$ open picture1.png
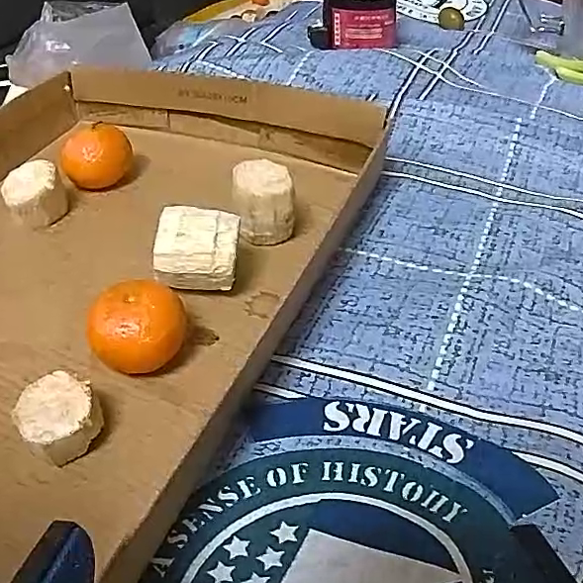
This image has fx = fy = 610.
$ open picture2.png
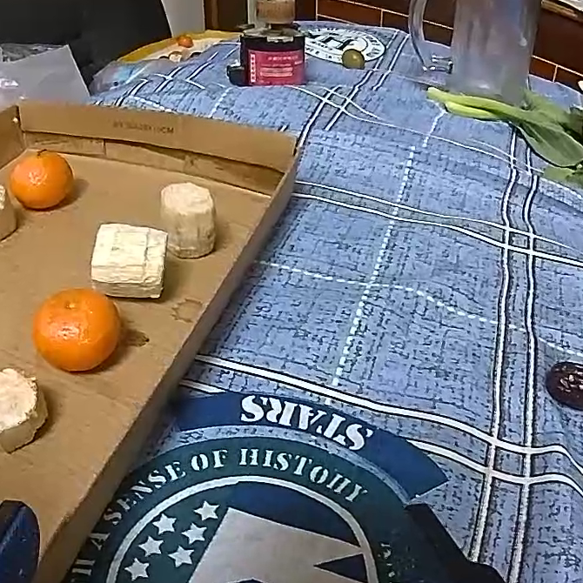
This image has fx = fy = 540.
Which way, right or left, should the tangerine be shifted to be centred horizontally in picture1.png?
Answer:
right
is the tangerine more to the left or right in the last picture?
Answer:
left
